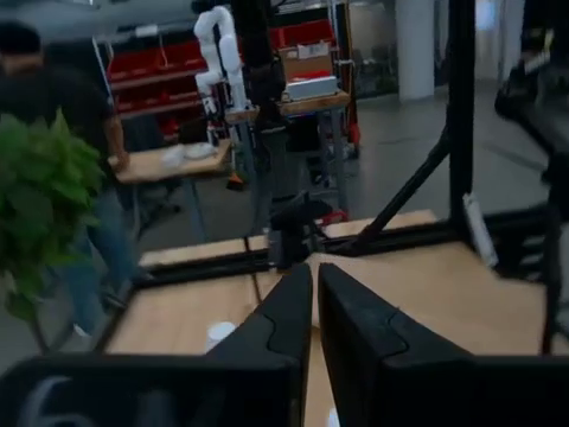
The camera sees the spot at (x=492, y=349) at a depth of 48.9 cm.
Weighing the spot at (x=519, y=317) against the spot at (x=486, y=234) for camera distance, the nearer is the spot at (x=519, y=317).
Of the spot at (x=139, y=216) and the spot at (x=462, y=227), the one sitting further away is the spot at (x=139, y=216).
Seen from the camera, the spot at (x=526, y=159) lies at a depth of 367.2 cm.
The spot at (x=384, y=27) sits 501.8 cm from the camera.
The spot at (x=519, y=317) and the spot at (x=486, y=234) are 25.7 cm apart.
